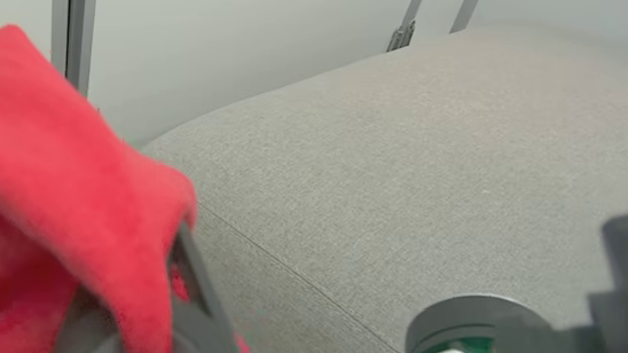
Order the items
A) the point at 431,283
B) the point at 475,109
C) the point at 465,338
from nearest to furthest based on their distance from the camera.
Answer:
1. the point at 465,338
2. the point at 431,283
3. the point at 475,109

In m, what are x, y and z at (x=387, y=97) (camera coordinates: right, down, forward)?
(0.086, -0.097, 0.745)

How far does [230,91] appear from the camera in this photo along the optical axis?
3.593 ft

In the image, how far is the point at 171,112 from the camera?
0.97 metres

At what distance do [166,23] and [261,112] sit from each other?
298 millimetres

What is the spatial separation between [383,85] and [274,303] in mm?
402

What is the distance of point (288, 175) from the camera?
1.813ft

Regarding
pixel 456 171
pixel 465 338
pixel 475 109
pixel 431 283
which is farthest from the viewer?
pixel 475 109

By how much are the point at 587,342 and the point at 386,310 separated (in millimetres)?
381

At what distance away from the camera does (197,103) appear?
102.2 centimetres

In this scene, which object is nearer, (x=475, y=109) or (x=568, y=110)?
(x=475, y=109)

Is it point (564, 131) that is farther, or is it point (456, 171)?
point (564, 131)

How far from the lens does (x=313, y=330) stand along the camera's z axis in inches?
17.93

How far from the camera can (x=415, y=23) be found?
166.1 centimetres

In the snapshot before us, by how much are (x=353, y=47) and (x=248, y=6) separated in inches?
19.02

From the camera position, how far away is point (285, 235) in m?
0.50

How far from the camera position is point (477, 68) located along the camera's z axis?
0.91 m

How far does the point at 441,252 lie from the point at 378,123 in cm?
21.1

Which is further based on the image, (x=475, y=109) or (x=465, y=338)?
(x=475, y=109)

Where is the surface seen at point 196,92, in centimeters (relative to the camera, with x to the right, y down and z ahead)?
(-20.8, -15.4, 100.3)

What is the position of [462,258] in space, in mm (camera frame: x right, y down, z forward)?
(117, 67, 505)

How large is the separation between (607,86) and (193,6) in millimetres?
639

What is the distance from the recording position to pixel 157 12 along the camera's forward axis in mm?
820
